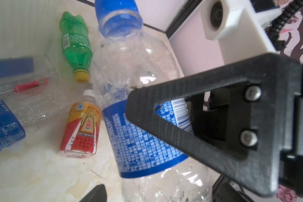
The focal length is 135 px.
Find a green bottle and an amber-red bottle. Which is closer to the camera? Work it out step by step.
Green bottle: at (75, 48), depth: about 29.6 cm
Amber-red bottle: at (81, 128), depth: about 24.3 cm
Comparison: 24.3 < 29.6
Closer to the camera: amber-red bottle
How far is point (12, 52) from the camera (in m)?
0.22
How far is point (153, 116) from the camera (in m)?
0.07
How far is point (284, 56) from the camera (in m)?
0.06
